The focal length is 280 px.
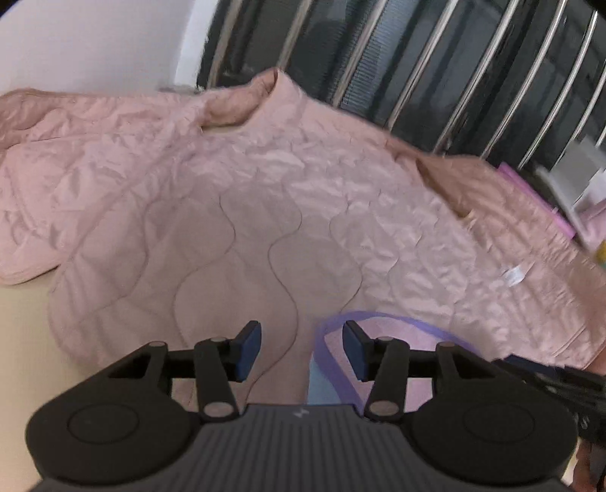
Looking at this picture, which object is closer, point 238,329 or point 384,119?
point 238,329

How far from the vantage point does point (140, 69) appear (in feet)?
1.273

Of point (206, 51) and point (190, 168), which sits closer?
point (190, 168)

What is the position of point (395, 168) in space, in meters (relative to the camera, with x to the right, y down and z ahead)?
(0.179, -0.171, 0.508)

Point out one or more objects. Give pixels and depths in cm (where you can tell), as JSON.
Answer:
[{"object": "pink quilted jacket", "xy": [264, 181], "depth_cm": 31.6}, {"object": "beige table", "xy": [22, 340]}]

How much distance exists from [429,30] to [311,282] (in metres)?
0.622

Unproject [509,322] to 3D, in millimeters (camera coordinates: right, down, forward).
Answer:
(273, 86, 293)

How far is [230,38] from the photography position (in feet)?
1.427

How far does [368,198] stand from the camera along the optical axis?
375 millimetres

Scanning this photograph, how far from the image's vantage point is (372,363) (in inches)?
3.90

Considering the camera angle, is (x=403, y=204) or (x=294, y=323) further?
(x=403, y=204)

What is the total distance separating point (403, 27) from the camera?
437 mm

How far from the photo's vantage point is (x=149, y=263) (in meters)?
0.182

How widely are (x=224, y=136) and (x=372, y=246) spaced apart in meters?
0.260

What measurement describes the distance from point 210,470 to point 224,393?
2.5 cm

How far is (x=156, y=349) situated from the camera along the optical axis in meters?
0.083

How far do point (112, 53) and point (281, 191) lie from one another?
14.84 inches

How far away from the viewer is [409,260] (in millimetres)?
306
